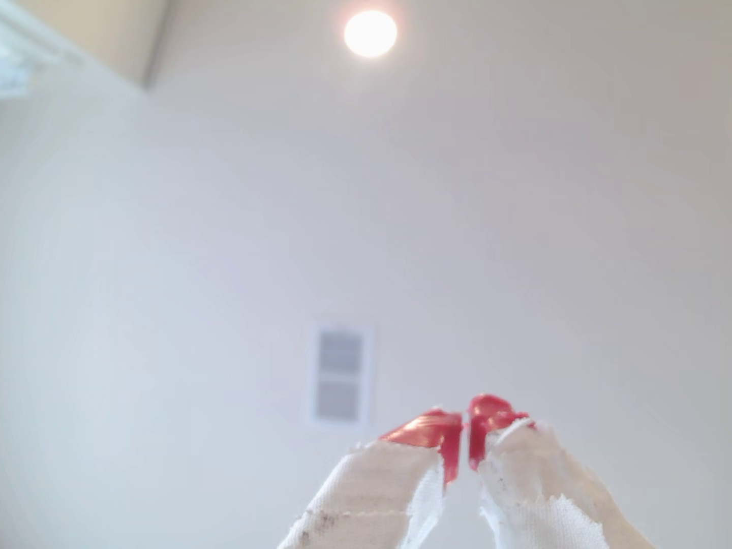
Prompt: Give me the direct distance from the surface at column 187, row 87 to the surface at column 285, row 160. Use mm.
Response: 199

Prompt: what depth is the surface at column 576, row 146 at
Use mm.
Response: 812

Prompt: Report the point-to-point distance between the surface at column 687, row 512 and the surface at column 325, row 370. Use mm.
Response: 606

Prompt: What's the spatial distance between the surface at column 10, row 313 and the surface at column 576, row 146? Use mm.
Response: 945

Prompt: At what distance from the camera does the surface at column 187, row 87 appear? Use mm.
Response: 860

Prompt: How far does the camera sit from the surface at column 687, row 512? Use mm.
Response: 803

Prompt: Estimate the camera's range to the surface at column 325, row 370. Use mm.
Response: 859

